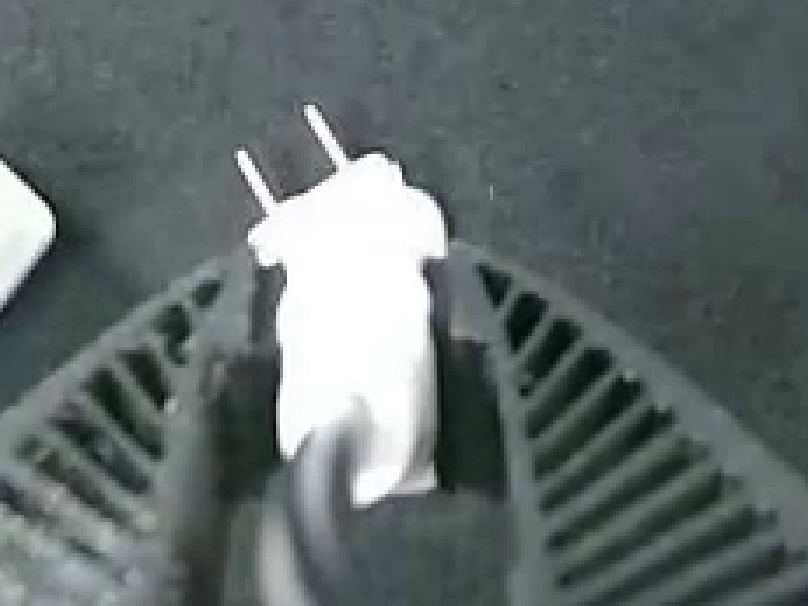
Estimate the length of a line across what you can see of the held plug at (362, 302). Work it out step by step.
Physical size: about 1.3 cm
Endpoints: (273, 315), (433, 293)
Size in the image = sqrt((433 - 273)^2 + (315 - 293)^2) = 162 px
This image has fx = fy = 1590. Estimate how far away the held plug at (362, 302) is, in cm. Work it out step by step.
Depth = focal length * physical size / size in the image = 1590 * 1.3 / 162 = 12.8 cm
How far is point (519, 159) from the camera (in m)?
0.235
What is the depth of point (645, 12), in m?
0.239
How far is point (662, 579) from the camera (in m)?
0.094
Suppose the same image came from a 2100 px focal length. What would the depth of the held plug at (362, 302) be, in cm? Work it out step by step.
Depth = focal length * physical size / size in the image = 2100 * 1.3 / 162 = 16.9 cm
